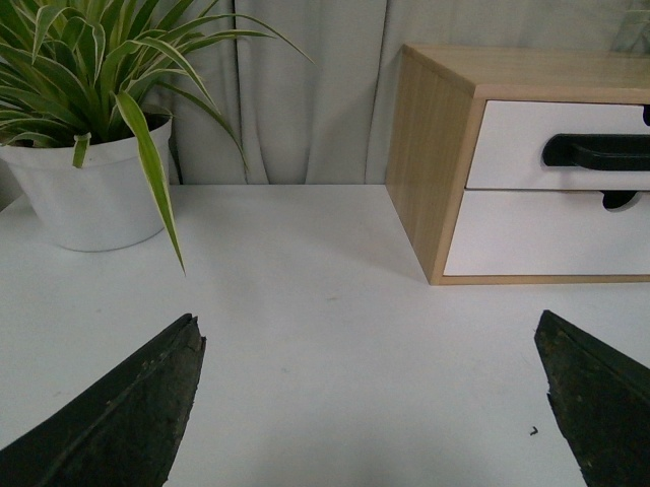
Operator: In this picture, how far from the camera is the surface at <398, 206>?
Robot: roughly 57.3 cm
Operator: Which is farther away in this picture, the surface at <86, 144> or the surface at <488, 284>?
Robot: the surface at <488, 284>
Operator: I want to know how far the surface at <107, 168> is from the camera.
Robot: roughly 41.4 cm
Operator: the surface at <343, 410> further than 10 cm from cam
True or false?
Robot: true
